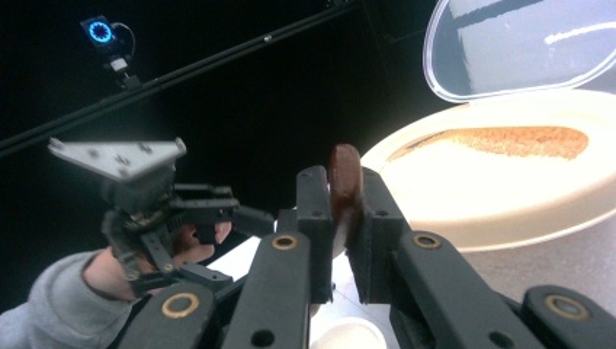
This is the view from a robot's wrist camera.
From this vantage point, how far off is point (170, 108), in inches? 43.1 inches
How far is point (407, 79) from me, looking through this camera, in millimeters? 1483 millimeters
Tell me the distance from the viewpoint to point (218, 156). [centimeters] 121.4 centimeters
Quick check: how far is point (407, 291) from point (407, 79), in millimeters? 1554 millimeters
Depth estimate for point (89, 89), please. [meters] 0.977 meters
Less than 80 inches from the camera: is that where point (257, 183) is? yes
